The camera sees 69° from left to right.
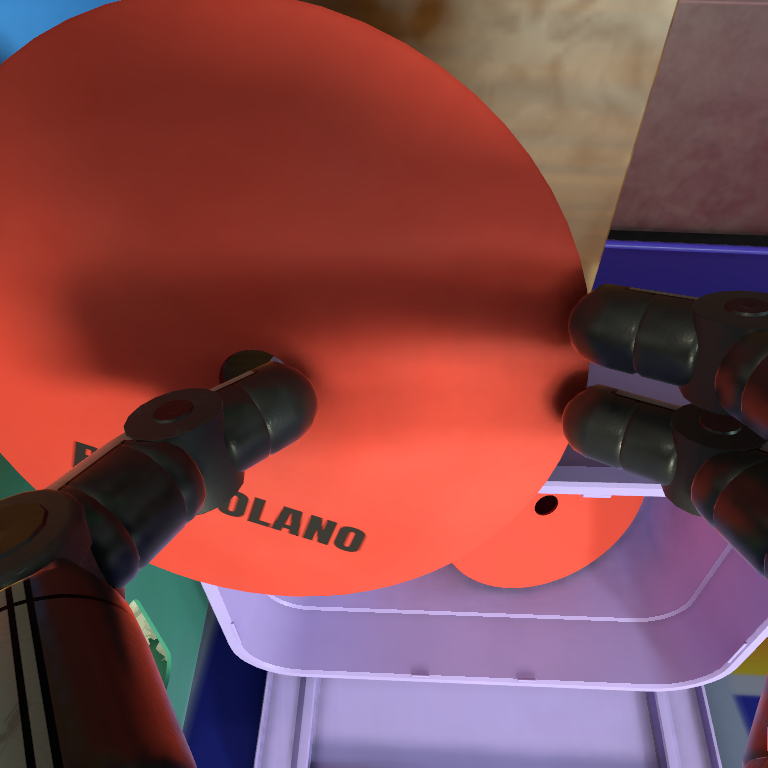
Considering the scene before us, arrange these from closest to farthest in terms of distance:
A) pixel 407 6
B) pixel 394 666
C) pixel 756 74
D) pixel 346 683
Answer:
pixel 407 6, pixel 394 666, pixel 346 683, pixel 756 74

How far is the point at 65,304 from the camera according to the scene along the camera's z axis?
0.400 ft

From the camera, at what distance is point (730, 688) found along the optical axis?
0.439 meters

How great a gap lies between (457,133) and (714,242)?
1107 millimetres

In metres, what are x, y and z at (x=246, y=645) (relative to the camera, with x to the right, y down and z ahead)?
(-0.089, 0.169, 0.362)

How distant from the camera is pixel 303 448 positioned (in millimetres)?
138

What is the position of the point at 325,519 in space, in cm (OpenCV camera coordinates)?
(-1.6, 3.6, 15.0)

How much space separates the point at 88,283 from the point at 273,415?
0.050 metres

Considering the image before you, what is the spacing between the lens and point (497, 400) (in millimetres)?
128

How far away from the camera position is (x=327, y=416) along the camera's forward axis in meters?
0.133

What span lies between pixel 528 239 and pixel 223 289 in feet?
0.207

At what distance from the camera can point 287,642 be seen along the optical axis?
38.6 centimetres

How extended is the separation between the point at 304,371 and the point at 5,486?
0.158m

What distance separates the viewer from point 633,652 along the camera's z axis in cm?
37.9

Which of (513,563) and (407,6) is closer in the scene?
(407,6)

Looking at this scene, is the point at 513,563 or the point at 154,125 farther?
the point at 513,563

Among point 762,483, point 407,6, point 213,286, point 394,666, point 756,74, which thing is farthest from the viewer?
point 756,74

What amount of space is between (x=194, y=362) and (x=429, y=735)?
0.376 meters

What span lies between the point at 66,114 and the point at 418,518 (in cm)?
11.8

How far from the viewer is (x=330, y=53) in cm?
9.5

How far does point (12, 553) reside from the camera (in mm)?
76

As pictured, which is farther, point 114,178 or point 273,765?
point 273,765

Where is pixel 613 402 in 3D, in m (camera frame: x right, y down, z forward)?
(0.047, 0.004, 0.114)
